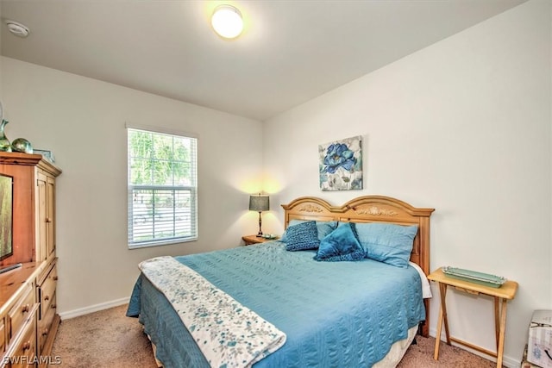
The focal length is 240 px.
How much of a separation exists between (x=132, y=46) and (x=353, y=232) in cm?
289

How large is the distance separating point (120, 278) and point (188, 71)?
2689mm

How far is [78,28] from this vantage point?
6.81 feet

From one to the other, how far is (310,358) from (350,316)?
1.26ft

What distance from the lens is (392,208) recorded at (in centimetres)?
261

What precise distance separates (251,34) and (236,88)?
1.11 meters

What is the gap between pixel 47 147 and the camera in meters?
2.68

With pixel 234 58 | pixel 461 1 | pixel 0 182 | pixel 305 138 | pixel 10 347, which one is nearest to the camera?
pixel 10 347

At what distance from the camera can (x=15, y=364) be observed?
1231 mm

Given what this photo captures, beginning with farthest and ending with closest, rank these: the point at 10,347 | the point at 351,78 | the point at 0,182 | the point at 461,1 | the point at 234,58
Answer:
the point at 351,78 > the point at 234,58 > the point at 461,1 > the point at 0,182 > the point at 10,347

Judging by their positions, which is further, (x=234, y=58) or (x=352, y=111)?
(x=352, y=111)

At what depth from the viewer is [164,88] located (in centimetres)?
321

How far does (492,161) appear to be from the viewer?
6.63ft

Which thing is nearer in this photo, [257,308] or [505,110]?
[257,308]

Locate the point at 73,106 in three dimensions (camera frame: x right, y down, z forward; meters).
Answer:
(-2.35, -0.90, 2.84)

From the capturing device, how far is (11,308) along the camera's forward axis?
3.96 ft

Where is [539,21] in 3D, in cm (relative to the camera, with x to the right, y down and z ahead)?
(196, -122, 183)

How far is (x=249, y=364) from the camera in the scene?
1004 millimetres

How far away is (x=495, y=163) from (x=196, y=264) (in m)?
2.75

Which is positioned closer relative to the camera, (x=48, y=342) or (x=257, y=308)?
(x=257, y=308)

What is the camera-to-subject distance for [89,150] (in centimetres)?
293

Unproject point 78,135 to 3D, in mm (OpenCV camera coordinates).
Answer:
(-2315, -565, 2863)

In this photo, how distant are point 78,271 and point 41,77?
2200 mm
